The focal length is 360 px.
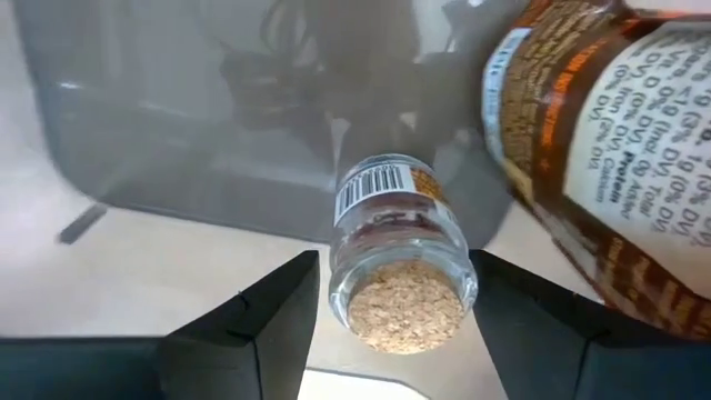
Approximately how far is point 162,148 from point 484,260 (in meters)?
0.121

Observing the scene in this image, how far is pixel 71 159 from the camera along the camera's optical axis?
0.137 m

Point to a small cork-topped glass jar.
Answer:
(396, 277)

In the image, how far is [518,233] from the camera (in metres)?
0.156

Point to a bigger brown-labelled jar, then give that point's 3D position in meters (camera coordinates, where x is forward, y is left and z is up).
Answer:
[601,156], at (0.074, -0.051, 0.010)

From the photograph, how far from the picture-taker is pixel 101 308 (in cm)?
18.3

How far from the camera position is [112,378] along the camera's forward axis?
3.5 cm

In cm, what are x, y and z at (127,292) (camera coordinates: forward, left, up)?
(17.7, 11.5, -4.5)

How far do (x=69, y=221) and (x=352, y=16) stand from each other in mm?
146

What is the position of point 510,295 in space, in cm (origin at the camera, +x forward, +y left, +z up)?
(8.0, -3.4, -2.1)

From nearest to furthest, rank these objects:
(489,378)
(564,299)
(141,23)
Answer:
(564,299) < (141,23) < (489,378)

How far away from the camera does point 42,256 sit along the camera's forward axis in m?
0.165

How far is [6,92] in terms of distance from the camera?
119 millimetres

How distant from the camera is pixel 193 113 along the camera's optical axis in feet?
0.421

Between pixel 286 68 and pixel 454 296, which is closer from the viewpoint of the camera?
pixel 454 296

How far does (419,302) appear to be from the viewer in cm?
8.1

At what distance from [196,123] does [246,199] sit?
35mm

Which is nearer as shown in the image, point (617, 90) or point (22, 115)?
point (617, 90)

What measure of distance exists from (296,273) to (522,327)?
52 millimetres
